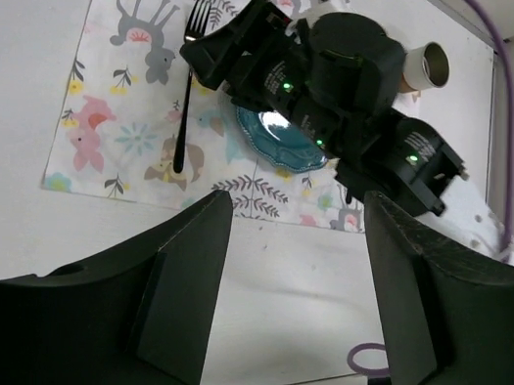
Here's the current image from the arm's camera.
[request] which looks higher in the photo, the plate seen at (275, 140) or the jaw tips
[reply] the plate seen at (275, 140)
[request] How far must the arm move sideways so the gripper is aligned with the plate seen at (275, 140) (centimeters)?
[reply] left: 4.0 centimetres
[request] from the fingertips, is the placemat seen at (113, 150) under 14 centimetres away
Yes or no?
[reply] no
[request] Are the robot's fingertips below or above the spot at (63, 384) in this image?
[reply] above
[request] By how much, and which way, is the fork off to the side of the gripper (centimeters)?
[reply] left: 13.0 centimetres
